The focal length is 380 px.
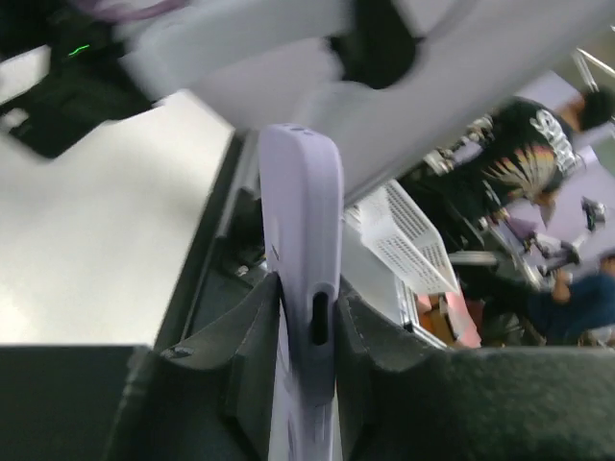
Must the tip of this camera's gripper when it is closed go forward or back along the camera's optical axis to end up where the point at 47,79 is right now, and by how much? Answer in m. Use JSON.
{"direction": "forward", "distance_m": 0.134}

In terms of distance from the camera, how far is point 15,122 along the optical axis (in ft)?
1.378

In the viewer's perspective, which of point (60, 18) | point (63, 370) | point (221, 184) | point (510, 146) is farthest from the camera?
point (510, 146)

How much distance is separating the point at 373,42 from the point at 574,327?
9.589 ft

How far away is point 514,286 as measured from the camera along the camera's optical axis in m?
2.789

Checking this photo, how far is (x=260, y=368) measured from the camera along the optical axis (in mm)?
92

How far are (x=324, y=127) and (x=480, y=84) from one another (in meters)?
0.495

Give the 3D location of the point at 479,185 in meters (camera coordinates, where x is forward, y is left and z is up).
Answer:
(1.844, -0.836, 0.249)

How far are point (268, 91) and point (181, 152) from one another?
0.257m

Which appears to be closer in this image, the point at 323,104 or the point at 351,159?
the point at 323,104

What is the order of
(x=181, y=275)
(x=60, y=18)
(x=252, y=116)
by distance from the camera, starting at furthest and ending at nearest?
(x=252, y=116), (x=181, y=275), (x=60, y=18)

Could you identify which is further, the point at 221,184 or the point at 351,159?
the point at 351,159

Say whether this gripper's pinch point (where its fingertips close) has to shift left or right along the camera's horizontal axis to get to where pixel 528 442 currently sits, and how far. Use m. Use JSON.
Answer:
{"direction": "right", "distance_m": 0.019}

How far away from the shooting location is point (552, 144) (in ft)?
5.565

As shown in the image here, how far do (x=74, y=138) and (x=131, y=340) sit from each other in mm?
262

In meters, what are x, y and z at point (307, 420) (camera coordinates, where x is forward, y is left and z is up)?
(0.128, 0.001, -0.063)

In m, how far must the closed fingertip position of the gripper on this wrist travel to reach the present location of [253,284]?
0.439

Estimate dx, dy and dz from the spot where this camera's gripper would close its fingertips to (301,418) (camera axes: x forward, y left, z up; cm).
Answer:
(-2.1, 0.1, -4.5)

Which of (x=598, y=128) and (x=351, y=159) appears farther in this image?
(x=598, y=128)

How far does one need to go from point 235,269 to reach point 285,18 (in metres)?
0.358

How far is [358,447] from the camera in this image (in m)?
0.074

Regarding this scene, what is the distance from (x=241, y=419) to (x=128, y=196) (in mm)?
489

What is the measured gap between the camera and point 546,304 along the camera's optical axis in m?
2.547

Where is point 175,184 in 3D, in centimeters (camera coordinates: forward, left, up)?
(56.6, 20.2, 7.8)

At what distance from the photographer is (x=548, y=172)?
5.864 feet

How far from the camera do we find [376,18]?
0.303 m

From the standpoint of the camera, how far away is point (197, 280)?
0.508 m
